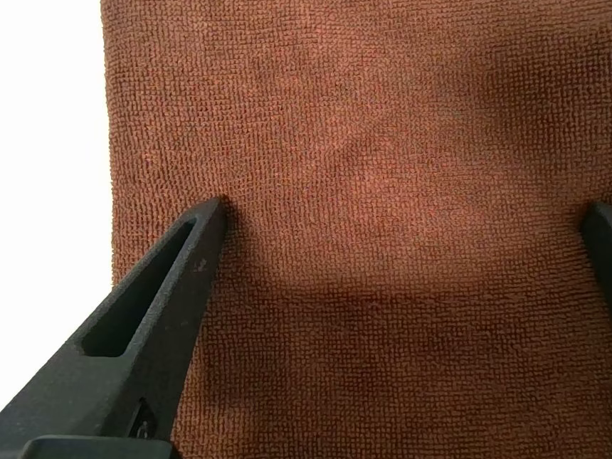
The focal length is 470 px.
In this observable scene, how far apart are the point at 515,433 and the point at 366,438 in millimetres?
40

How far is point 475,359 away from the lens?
120mm

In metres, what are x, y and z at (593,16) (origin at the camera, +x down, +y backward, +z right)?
(-0.057, -0.116, 0.076)

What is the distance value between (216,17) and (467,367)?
11.8cm

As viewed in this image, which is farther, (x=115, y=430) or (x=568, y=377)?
(x=568, y=377)

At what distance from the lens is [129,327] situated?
9.4 centimetres

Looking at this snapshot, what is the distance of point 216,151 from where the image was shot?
0.132 metres

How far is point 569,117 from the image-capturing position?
11.8cm

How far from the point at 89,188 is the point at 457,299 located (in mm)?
115

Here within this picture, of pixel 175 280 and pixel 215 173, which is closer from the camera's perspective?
pixel 175 280

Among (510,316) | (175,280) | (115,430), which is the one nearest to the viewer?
(115,430)

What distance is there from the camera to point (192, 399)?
0.417 feet

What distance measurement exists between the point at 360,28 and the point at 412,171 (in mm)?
43

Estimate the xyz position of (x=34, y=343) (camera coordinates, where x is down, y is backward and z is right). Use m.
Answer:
(0.034, -0.146, -0.080)

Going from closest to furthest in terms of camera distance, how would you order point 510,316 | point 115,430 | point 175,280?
point 115,430, point 175,280, point 510,316

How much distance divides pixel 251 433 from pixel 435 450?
49 millimetres

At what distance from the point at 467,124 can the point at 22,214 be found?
134mm

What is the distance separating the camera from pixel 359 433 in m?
0.121

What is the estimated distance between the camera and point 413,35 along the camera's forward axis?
12.9 centimetres

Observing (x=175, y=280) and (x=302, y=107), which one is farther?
(x=302, y=107)

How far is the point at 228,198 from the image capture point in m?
0.131

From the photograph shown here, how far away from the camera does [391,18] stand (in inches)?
5.13

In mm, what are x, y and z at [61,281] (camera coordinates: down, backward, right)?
(16, -148, -72)
